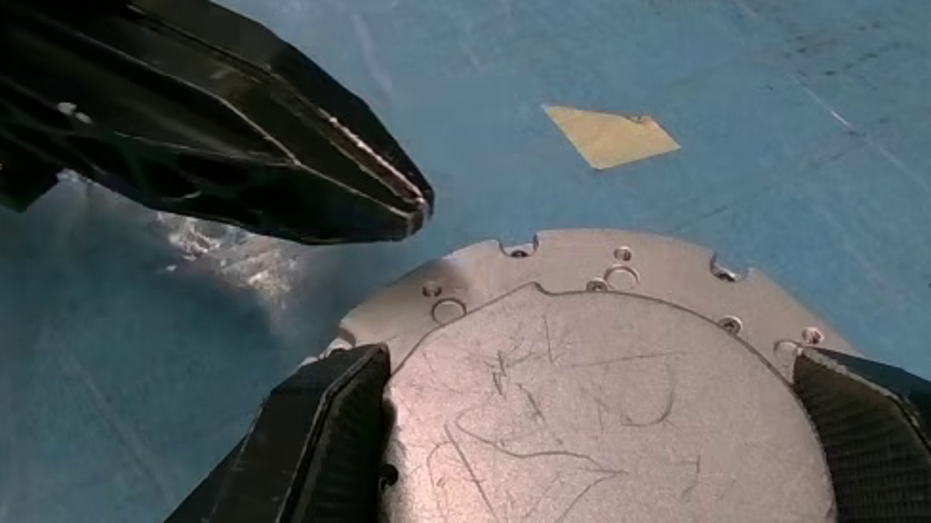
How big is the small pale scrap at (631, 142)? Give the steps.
Actual span ≈ 2.9 cm
Endpoints: (565, 136), (679, 147)
Apparent span = √((679 − 565)² + (147 − 136)²) = 115 px
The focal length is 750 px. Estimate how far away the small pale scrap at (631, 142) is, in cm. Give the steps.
Distance from the camera = focal length × actual span / apparent span = 750 × 2.9 / 115 = 18.9 cm
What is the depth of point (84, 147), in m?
0.110
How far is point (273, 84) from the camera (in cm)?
10.5
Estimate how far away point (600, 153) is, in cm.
19.0
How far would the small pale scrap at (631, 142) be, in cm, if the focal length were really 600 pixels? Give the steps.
Distance from the camera = focal length × actual span / apparent span = 600 × 2.9 / 115 = 15.1 cm
